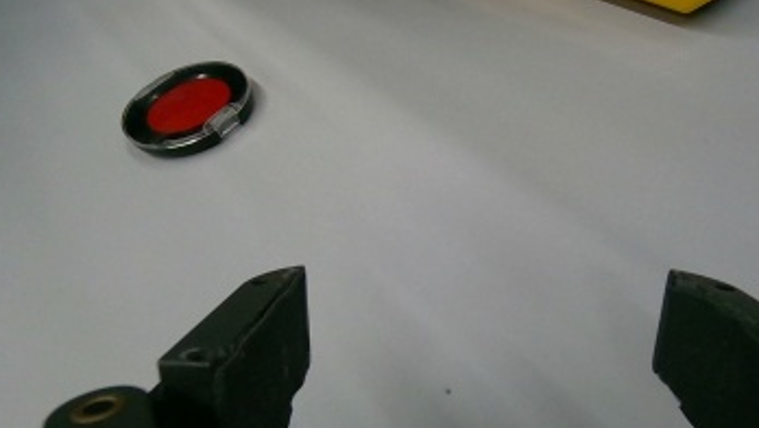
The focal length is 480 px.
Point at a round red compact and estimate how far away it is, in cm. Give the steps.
Location: (184, 112)
Edges: (136, 145), (243, 74)
Size in the image = √((243 − 136)² + (145 − 74)²) = 128 px
Actual size ≈ 6.0 cm
Depth = focal length × actual size / size in the image = 480 × 6.0 / 128 = 22.5 cm
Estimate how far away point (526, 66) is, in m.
0.216
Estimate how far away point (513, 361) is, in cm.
13.7
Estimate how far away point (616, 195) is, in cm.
16.6
